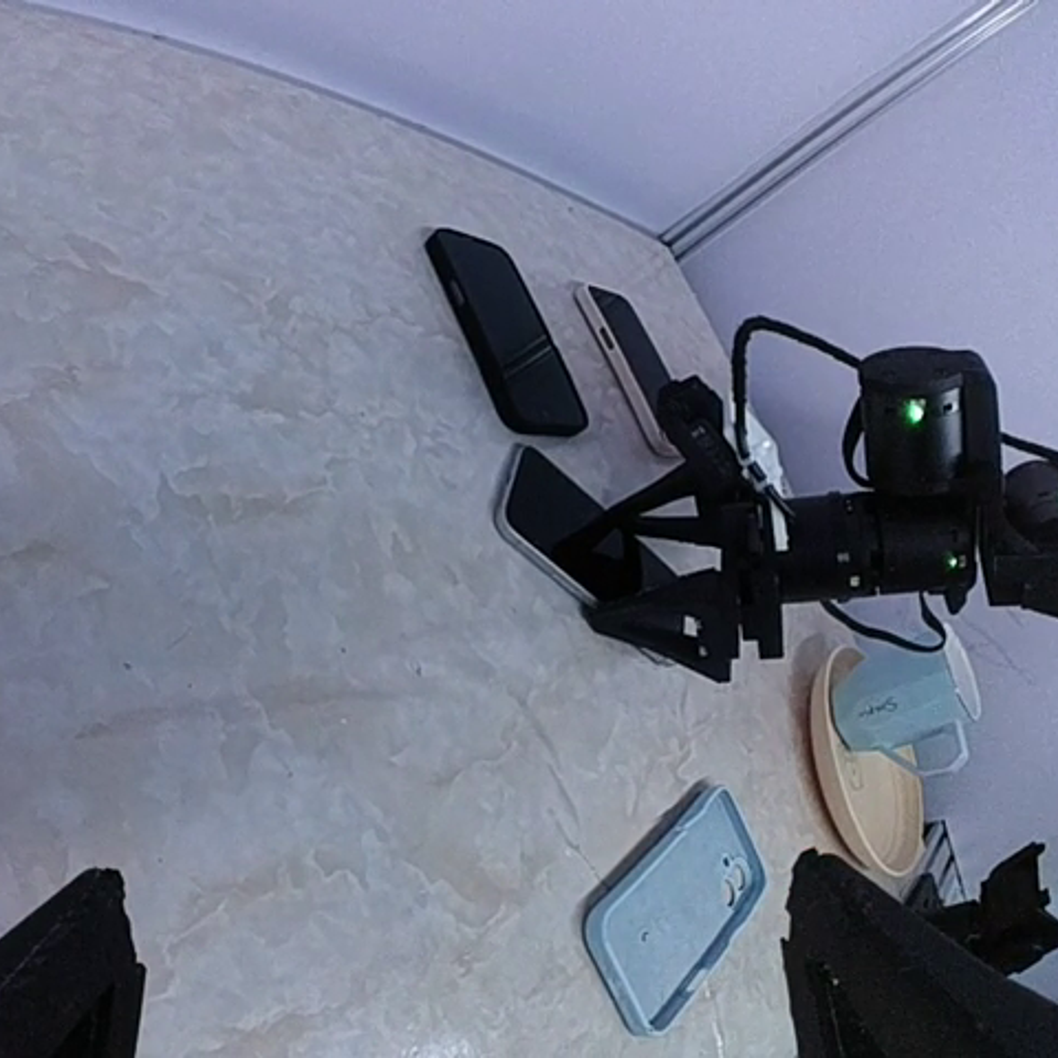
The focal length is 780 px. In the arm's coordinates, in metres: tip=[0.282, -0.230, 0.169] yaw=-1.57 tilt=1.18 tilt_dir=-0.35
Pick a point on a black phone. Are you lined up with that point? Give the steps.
Black phone: at (543, 505)
Where the gripper would land if lowered straight down: (115, 939)
Offset right in the picture ~ 0.191 m
Offset up in the picture ~ 0.238 m
Picture right, in the arm's axes = (cos(yaw), sin(yaw)) = (cos(-1.57), sin(-1.57)) = (0.001, -1.000)
Picture up, in the arm's axes = (-sin(yaw), cos(yaw)) = (1.000, 0.001)
Move = offset right * picture right + offset up * picture up = 0.191 * (0.001, -1.000) + 0.238 * (1.000, 0.001) = (0.238, -0.191) m
Target = tip + move = (0.282, -0.230) + (0.238, -0.191) = (0.520, -0.421) m
Distance to move = sqrt(0.238**2 + (-0.191)**2) = 0.305 m
Lined up (within 0.02 m)? 0.305 >= 0.02, so no
